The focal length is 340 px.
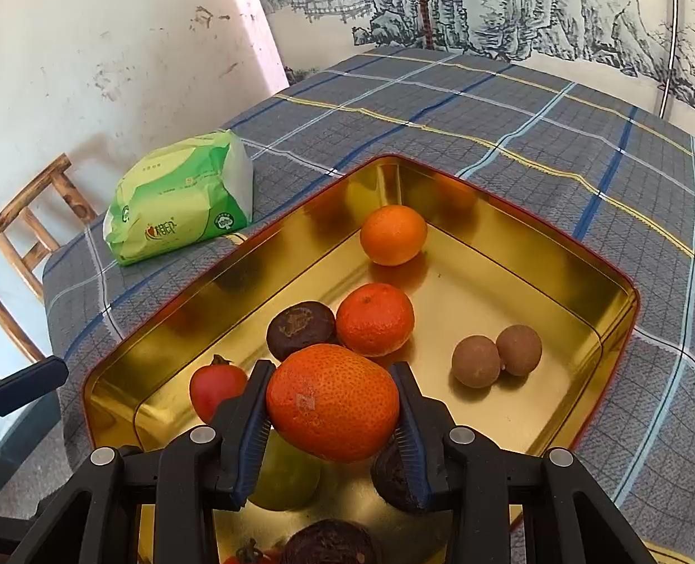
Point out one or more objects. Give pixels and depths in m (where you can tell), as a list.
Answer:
- tomato [215, 387]: 0.151 m
- large mandarin [332, 404]: 0.087 m
- desk [580, 136]: 0.278 m
- tin tray [608, 343]
- chair [9, 214]
- tissue pack [181, 206]: 0.236 m

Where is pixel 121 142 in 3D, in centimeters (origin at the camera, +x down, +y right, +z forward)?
(-37.9, -60.4, 72.6)

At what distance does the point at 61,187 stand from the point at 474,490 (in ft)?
2.790

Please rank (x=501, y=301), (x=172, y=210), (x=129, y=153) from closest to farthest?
(x=501, y=301) → (x=172, y=210) → (x=129, y=153)

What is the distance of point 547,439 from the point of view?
0.132m

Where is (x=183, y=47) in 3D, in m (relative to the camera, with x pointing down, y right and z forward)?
(-0.656, -0.446, 0.709)

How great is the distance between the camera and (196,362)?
0.194 metres

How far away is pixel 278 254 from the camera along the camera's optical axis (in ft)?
0.652

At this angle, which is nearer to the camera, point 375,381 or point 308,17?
point 375,381

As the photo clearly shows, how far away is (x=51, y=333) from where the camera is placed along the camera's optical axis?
226 millimetres

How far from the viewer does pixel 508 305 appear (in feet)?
0.600

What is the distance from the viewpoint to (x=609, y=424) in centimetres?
12.7

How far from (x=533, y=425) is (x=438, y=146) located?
24.3 centimetres

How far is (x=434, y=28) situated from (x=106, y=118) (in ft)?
2.694

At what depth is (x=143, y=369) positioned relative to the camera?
16.8 cm

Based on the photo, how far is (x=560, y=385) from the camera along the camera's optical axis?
0.149 m

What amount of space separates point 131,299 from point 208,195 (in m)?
0.095

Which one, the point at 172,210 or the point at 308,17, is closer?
the point at 172,210
